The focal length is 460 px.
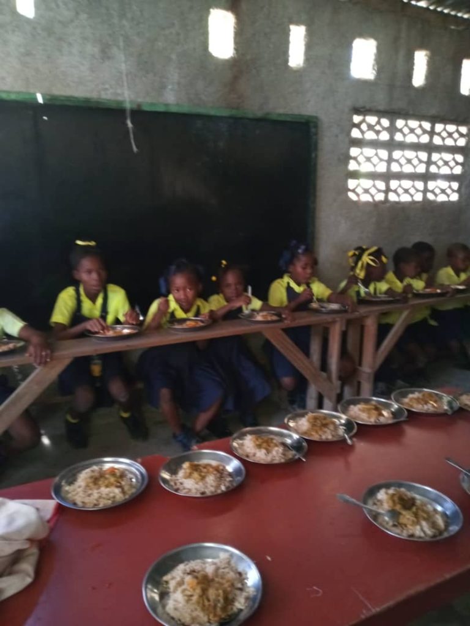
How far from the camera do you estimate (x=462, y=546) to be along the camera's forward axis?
3.86 ft

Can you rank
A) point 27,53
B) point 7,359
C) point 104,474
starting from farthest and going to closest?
point 27,53 → point 7,359 → point 104,474

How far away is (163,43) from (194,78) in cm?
31

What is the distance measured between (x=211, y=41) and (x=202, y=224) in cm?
131

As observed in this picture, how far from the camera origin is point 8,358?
2213 mm

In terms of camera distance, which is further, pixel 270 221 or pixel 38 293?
pixel 270 221

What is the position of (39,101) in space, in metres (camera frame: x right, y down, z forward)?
(-1.23, -1.34, 2.93)

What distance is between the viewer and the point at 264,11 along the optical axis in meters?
3.51

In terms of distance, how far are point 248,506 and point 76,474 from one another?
1.82 ft

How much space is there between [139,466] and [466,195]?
15.4ft

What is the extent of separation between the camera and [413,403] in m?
1.96

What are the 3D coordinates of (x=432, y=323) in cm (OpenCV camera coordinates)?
(184, 9, 432)

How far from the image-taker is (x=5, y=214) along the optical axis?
9.75 ft

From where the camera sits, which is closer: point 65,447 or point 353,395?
point 65,447

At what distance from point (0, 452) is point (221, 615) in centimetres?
225

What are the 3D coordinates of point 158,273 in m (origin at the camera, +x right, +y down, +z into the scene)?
(-0.58, -0.30, 3.52)

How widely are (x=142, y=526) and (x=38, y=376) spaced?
4.24 ft

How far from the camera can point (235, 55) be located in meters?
3.48

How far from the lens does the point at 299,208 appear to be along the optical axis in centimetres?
397

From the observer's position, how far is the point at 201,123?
3.46m

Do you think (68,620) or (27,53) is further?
(27,53)

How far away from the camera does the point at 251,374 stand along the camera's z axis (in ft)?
10.9

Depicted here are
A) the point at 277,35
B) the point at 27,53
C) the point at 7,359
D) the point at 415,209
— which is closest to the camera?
the point at 7,359
